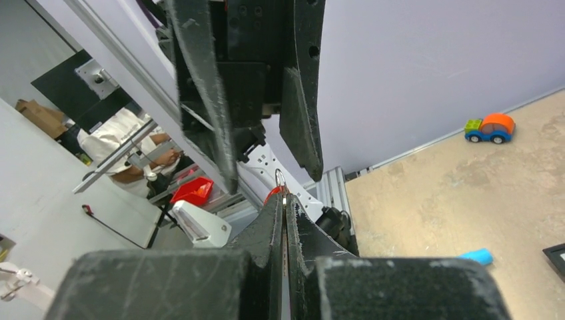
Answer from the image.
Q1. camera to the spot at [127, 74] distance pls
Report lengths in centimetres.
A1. About 79.4 centimetres

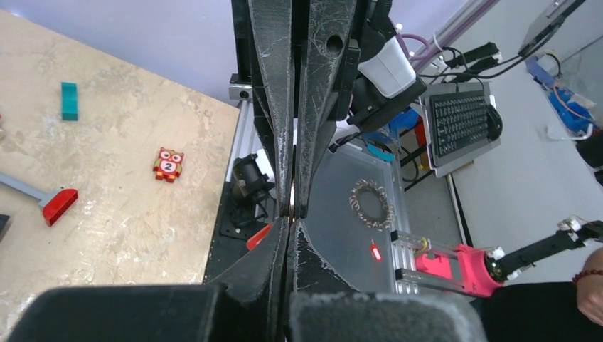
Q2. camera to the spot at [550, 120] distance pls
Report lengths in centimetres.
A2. About 229.1 centimetres

